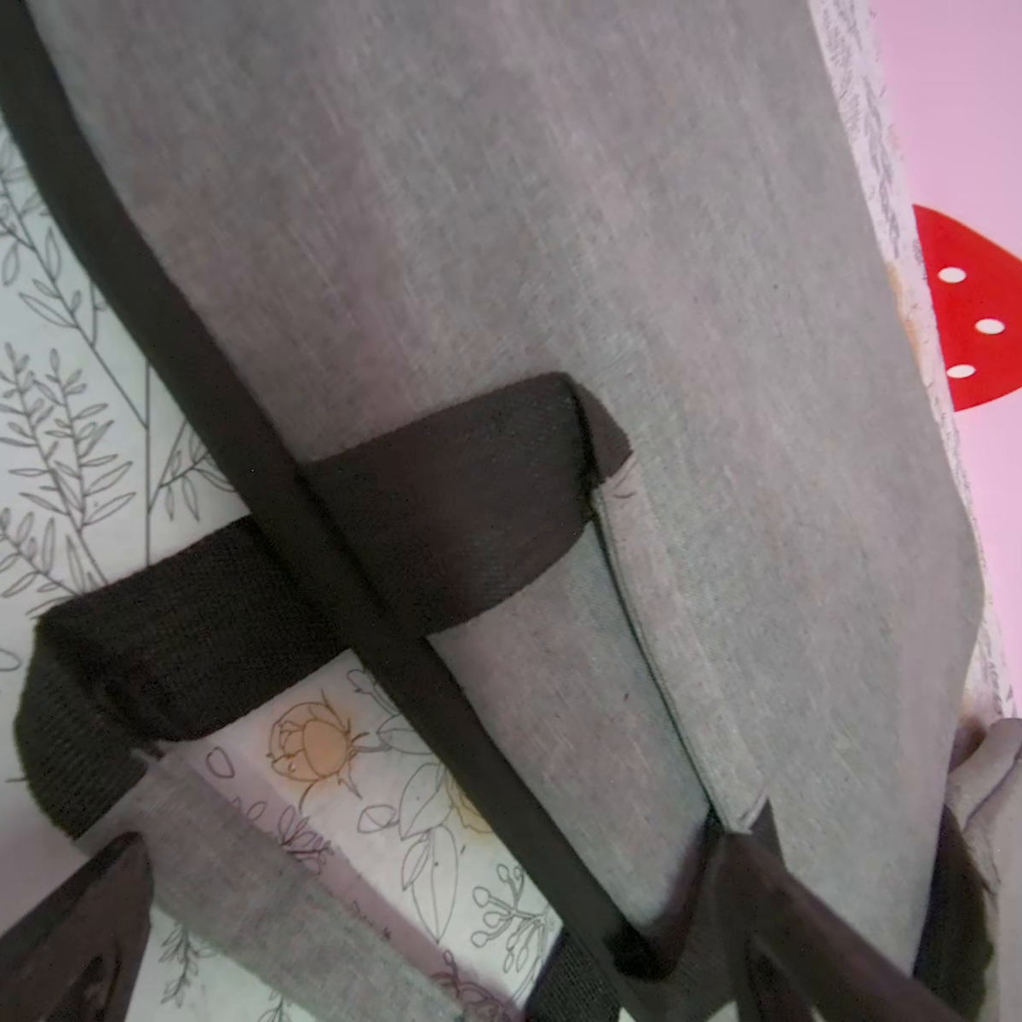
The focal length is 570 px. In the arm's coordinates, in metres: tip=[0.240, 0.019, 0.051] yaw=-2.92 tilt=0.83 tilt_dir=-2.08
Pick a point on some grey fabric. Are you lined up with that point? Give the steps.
Grey fabric: at (1005, 789)
Where the gripper would land, going straight down: (329, 787)
Offset right in the image ≈ 0.348 m
Offset up in the image ≈ -0.052 m
Image right, in the arm's axes = (cos(yaw), sin(yaw)) = (cos(-2.92), sin(-2.92)) = (-0.976, -0.220)
Image up, in the arm's axes = (-sin(yaw), cos(yaw)) = (0.220, -0.976)
Move = offset right × image right + offset up × image up = 0.348 × (-0.976, -0.220) + (-0.052) × (0.220, -0.976) = (-0.351, -0.026) m
New position = tip + move = (0.240, 0.019) + (-0.351, -0.026) = (-0.111, -0.007) m
Distance to move = √((-0.351)² + (-0.026)²) = 0.352 m
Lined up (within 0.02 m)? 0.352 ≥ 0.02, so no
